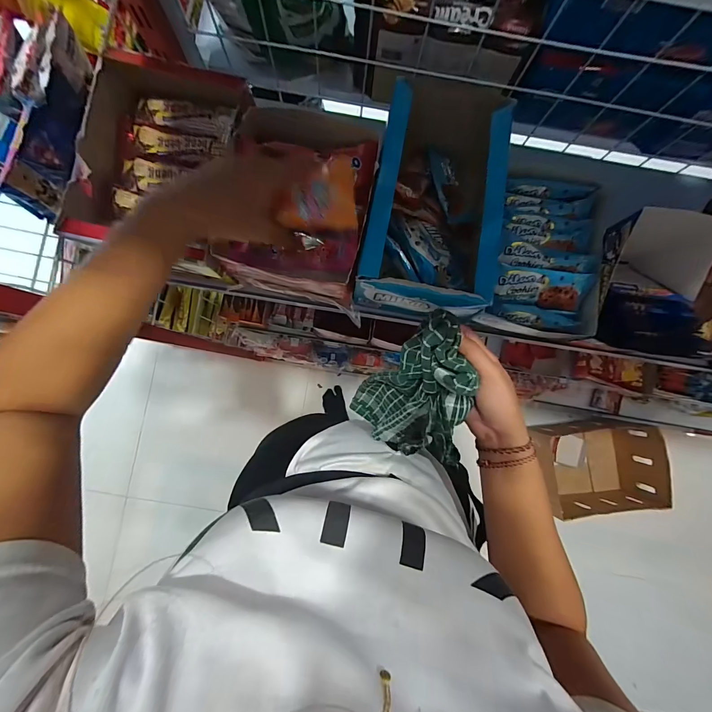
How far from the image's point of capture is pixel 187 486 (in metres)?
1.38

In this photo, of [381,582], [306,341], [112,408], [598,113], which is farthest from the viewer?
[112,408]

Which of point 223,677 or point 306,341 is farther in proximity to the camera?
point 306,341

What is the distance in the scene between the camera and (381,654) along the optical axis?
0.583 ft

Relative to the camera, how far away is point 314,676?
0.16 meters

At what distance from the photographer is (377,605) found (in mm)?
196

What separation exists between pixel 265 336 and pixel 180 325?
235 millimetres

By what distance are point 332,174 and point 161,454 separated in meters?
1.39

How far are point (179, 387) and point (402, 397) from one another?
1206 mm

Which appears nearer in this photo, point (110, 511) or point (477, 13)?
point (477, 13)

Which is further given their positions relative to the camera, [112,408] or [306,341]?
[112,408]

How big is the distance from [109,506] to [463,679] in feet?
4.82

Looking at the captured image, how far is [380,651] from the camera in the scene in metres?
0.18

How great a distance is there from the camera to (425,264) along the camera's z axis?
0.39 m

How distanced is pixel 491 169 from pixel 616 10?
0.17 metres

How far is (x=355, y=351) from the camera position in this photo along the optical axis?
1.06m

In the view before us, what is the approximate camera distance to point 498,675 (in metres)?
0.18

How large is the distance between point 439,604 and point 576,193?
18.15 inches

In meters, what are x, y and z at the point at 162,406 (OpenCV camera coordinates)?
(-0.762, 0.199, 1.301)

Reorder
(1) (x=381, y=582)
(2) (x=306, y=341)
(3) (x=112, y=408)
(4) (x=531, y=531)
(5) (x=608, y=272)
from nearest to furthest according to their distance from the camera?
(1) (x=381, y=582) → (4) (x=531, y=531) → (5) (x=608, y=272) → (2) (x=306, y=341) → (3) (x=112, y=408)

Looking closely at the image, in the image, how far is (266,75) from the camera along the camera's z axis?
17.98 inches

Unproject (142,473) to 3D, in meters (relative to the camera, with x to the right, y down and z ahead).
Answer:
(-0.827, 0.456, 1.284)

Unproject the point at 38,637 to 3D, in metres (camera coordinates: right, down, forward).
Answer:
(-0.140, 0.124, 0.146)
